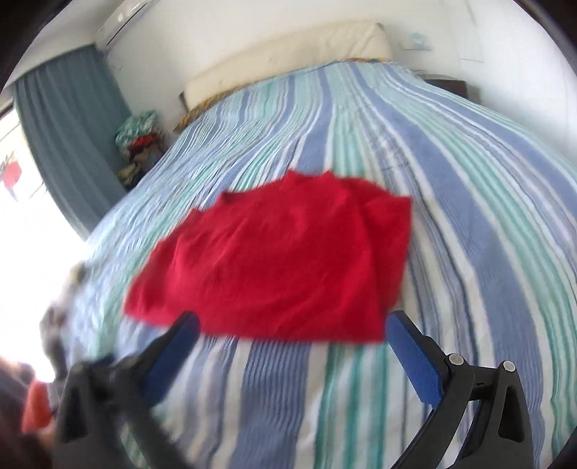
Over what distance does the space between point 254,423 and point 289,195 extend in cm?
28.3

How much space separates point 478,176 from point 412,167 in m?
0.10

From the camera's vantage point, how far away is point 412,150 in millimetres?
306

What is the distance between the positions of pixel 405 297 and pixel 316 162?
29.0 centimetres

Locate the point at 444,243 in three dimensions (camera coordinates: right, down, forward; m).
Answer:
(0.150, -0.007, 0.184)

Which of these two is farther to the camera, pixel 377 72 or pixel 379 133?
pixel 377 72

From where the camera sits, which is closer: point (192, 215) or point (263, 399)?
point (263, 399)

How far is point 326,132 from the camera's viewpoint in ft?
1.60

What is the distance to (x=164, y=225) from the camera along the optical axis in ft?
1.49

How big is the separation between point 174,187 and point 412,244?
0.72 meters

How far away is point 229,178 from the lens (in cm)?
48.0

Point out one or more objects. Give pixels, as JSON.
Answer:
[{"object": "blue curtain", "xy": [68, 119]}]

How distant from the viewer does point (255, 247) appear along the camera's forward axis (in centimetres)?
24.7

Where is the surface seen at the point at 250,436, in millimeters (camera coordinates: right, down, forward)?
(-34, 149, 131)

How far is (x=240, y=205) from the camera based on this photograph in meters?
0.35

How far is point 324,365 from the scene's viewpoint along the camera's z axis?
15.9 cm

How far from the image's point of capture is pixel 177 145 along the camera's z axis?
1.24 m

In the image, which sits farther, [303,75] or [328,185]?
[303,75]
